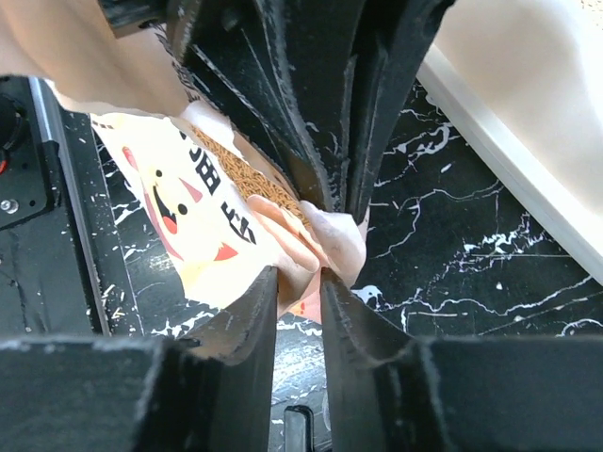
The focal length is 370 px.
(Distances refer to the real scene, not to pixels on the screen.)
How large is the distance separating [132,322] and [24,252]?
128 mm

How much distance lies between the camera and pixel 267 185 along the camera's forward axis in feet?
0.477

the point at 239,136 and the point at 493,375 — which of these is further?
the point at 239,136

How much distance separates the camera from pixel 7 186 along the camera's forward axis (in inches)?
13.92

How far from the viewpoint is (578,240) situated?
21.1cm

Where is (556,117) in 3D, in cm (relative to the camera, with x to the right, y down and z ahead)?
(12.9, -5.8, 18.7)

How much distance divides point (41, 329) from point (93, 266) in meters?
0.070

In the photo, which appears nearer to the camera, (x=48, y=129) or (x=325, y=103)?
(x=325, y=103)

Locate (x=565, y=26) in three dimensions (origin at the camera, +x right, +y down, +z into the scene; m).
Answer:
(0.116, -0.090, 0.162)

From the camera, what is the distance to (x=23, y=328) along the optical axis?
0.330m

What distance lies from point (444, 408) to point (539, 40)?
0.195m

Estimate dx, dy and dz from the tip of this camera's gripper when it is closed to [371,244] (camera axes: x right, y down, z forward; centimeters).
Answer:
(5.6, -0.8, 15.3)

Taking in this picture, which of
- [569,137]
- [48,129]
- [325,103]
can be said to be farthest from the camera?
[48,129]

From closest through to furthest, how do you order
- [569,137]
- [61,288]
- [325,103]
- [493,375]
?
[493,375] → [325,103] → [569,137] → [61,288]

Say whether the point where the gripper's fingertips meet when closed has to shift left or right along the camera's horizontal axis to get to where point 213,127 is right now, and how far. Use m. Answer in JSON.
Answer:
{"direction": "left", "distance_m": 0.030}

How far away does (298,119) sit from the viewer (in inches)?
3.34

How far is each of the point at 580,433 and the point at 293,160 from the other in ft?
0.321

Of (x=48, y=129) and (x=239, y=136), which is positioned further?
(x=48, y=129)

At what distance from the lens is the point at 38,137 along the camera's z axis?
0.362 m

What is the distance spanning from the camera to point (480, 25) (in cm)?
19.7

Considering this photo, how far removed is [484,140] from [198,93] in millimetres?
178

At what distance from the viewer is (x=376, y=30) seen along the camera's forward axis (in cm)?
8.1

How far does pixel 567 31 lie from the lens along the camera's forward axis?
6.39 inches

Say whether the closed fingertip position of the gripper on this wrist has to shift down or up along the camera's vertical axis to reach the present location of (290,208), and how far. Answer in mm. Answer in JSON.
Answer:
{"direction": "up", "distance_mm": 28}

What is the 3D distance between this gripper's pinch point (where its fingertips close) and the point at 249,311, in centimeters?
5.2

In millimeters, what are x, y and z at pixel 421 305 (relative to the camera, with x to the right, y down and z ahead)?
(91, 59, 289)

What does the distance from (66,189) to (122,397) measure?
15.27 inches
